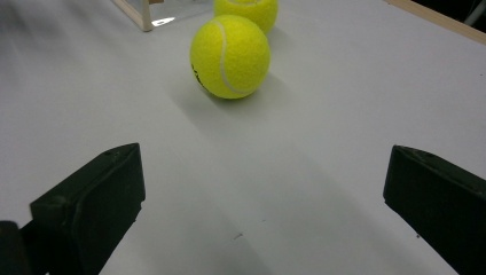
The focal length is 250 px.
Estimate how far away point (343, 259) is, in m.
0.153
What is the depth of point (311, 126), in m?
0.215
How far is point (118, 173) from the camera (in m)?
0.071
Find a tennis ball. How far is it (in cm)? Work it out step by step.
Pixel: (229, 48)
Endpoints: (230, 15), (230, 97)
Apparent size = 97 - 15 = 82 px
Actual size ~ 6.2 cm
Depth = focal length * actual size / apparent size = 250 * 6.2 / 82 = 18.9 cm
